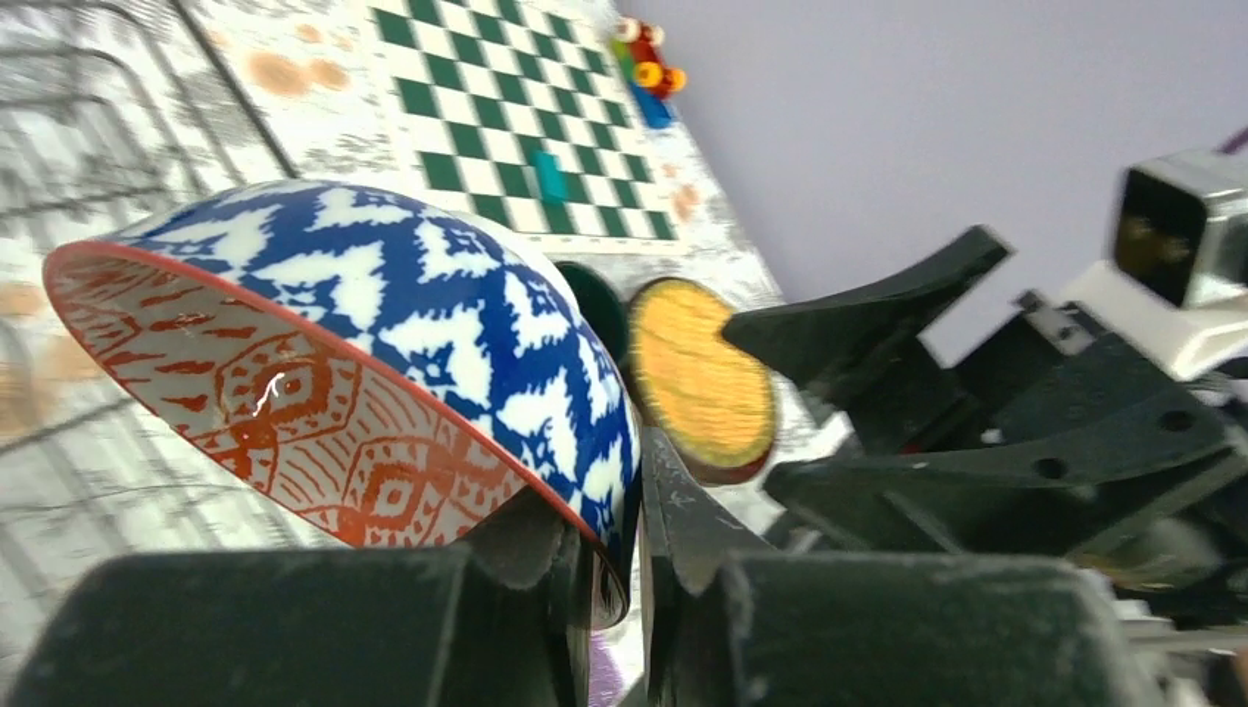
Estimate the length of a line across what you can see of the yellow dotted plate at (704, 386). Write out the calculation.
Physical span ≈ 19.3 cm
Edges: (646, 286), (753, 473)
Apparent span = √((753 - 646)² + (473 - 286)²) = 215 px
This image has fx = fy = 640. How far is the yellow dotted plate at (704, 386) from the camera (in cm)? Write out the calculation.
Distance = focal length · physical span / apparent span = 640 · 19.3 / 215 = 57.5 cm
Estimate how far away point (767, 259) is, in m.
0.855
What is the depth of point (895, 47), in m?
0.692
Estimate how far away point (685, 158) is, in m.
0.803
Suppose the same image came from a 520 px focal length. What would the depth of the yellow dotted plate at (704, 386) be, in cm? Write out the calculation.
Distance = focal length · physical span / apparent span = 520 · 19.3 / 215 = 46.7 cm
